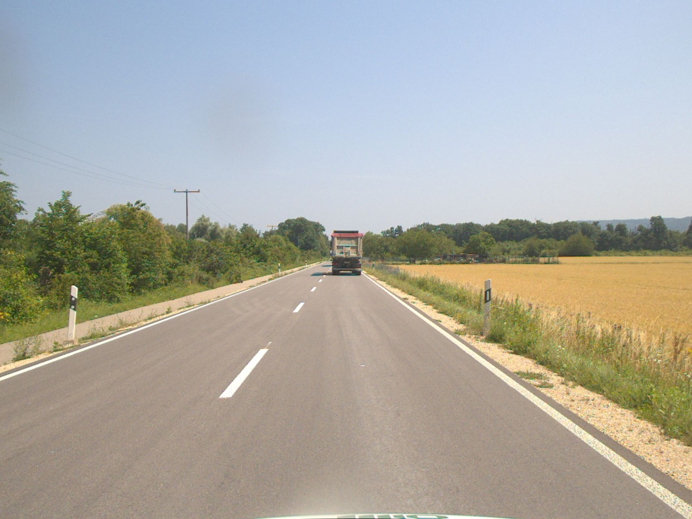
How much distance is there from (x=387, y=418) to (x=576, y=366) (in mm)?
4213

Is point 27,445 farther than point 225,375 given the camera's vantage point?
No

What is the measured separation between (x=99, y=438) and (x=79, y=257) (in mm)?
21883

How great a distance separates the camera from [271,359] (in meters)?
10.5

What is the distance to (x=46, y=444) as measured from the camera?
6.02 metres

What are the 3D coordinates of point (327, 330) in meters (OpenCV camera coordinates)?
(-0.39, 1.43, 14.75)

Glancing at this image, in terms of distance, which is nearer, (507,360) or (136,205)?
(507,360)

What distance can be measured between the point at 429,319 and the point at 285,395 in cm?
996

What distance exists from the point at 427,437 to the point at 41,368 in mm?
7006

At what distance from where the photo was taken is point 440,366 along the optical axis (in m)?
9.99

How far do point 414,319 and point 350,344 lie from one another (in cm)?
533

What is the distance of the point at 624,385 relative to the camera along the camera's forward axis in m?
8.46

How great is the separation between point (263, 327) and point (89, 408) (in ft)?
26.4

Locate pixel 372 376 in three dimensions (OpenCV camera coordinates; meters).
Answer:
(0.35, 1.46, 9.14)

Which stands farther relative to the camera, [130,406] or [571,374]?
[571,374]

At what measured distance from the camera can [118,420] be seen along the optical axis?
678 centimetres

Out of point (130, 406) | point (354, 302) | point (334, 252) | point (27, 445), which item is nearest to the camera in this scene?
point (27, 445)

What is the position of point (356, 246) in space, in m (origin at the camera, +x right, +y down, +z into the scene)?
(0.88, -0.99, 57.56)

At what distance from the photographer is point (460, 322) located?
57.8 ft

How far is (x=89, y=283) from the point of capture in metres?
26.7

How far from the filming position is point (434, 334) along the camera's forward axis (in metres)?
13.9

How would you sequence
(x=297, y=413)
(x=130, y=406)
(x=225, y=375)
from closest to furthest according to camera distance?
(x=297, y=413) → (x=130, y=406) → (x=225, y=375)

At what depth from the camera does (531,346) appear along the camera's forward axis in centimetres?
1205
